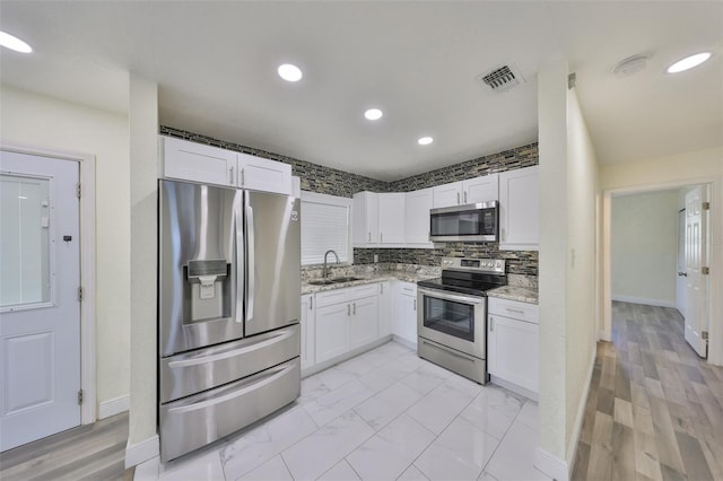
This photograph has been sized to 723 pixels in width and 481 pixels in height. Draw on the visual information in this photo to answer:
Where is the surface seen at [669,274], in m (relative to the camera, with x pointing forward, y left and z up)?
(5.04, -6.15, -0.69)

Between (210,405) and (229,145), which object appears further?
(229,145)

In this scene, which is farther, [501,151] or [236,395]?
[501,151]

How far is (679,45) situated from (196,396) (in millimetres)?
3480

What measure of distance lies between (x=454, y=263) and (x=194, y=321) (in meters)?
2.93

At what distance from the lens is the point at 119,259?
6.77ft

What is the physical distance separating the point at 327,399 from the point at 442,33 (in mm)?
2741

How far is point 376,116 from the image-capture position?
2107 millimetres

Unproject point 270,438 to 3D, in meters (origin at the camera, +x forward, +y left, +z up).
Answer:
(1.80, 0.65, -1.42)

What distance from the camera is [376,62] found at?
1.46 meters

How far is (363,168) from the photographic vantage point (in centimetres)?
360

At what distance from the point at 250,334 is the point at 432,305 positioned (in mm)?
1962

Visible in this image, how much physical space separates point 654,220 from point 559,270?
610 centimetres

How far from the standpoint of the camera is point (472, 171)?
10.7ft

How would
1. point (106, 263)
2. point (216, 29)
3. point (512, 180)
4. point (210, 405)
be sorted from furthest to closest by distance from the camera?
point (512, 180), point (106, 263), point (210, 405), point (216, 29)

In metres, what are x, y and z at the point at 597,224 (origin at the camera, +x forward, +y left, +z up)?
(3.39, -3.16, 0.22)

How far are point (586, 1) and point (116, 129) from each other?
123 inches

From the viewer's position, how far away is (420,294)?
10.00 ft

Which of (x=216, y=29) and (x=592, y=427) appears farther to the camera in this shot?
(x=592, y=427)

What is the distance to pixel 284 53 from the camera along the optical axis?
140 centimetres

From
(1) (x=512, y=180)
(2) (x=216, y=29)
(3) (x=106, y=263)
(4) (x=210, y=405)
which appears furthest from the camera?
(1) (x=512, y=180)

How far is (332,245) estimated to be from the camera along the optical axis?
11.8 ft

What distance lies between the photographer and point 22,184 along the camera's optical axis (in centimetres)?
174
